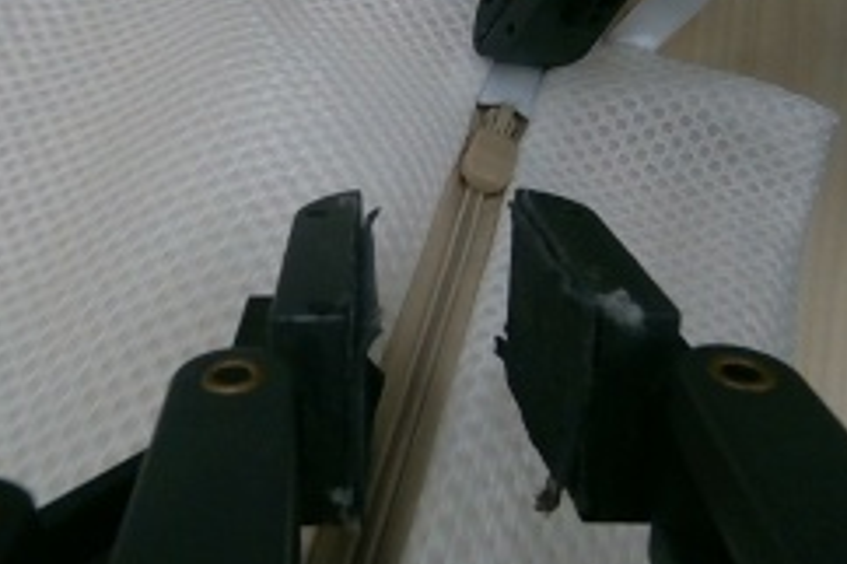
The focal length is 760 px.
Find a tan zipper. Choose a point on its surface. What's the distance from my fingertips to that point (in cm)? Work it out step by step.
Where the fingertips would meet: at (447, 243), depth ≈ 11.2 cm
Tan zipper: at (355, 551), depth ≈ 10.8 cm
Ahead = object depth - fingertip depth = 10.8 - 11.2 = -0.4 cm
Right of the fingertips ≈ -1.3 cm
Down from the fingertips ≈ 4.4 cm
Total distance = sqrt(ahead^2 + right^2 + down^2) = sqrt((-0.4)^2 + (-1.3)^2 + 4.4^2) = 4.6 cm
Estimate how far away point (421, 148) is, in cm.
16.4
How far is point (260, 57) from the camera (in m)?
0.169
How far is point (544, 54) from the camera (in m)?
0.173
